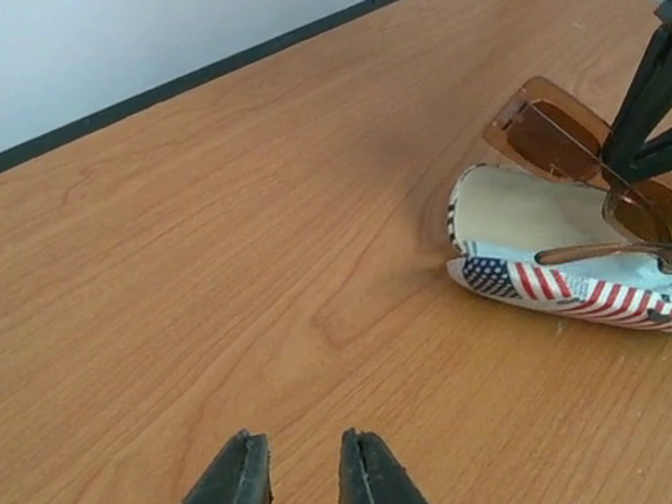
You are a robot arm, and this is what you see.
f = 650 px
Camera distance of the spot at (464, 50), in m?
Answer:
0.568
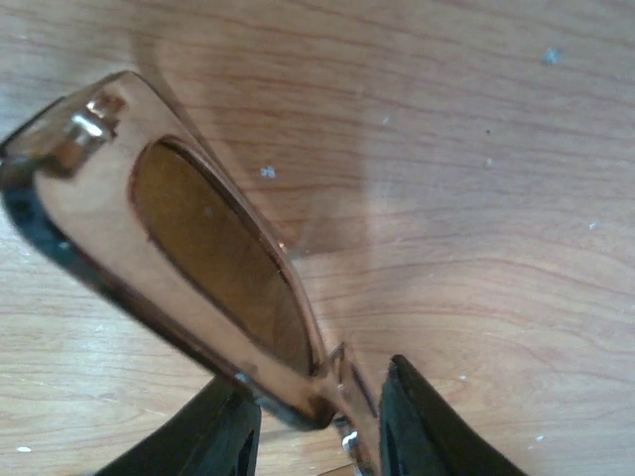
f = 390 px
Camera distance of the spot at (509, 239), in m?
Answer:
0.102
